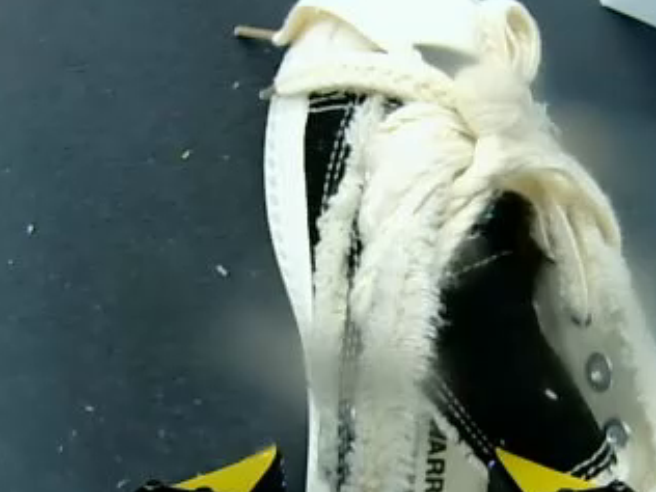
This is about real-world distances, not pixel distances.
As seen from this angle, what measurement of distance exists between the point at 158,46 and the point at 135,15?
0.067 feet

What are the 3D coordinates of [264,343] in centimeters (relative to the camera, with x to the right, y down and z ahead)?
(-2.3, 3.5, 15.4)

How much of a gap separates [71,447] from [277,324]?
9.6cm

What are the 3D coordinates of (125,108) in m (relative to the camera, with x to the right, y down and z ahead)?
(-0.077, -0.052, 0.147)

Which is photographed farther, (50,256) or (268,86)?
(268,86)

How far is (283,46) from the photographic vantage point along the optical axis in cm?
16.1

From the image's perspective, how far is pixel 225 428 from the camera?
0.488 ft

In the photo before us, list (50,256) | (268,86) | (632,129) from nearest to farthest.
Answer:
(50,256) < (268,86) < (632,129)

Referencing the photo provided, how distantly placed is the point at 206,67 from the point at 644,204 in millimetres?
237

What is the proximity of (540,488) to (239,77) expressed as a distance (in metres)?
0.16

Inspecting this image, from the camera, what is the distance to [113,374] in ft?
0.46

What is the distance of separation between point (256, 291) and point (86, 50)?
0.395 ft

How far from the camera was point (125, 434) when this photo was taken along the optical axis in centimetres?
14.0

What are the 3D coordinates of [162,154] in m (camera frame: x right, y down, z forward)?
(-0.060, -0.034, 0.150)

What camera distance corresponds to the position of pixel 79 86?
14.3 centimetres

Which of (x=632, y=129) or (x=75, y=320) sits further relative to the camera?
(x=632, y=129)

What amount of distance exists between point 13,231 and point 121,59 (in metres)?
0.08

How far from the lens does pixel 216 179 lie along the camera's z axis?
154 millimetres

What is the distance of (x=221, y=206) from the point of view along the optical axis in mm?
154

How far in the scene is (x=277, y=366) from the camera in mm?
155

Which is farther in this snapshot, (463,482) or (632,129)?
(632,129)

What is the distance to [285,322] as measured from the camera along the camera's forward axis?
0.512 ft

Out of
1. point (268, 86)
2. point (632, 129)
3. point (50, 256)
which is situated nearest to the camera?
point (50, 256)
